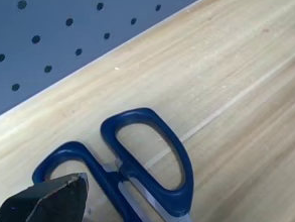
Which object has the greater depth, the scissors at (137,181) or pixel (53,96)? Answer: pixel (53,96)
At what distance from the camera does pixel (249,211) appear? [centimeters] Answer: around 20.9 cm
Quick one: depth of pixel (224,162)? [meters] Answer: around 0.232 m
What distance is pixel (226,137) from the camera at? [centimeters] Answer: around 24.4 cm
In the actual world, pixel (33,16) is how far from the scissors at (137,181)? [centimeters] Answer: around 11.5 cm
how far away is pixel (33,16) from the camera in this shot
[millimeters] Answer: around 247 mm
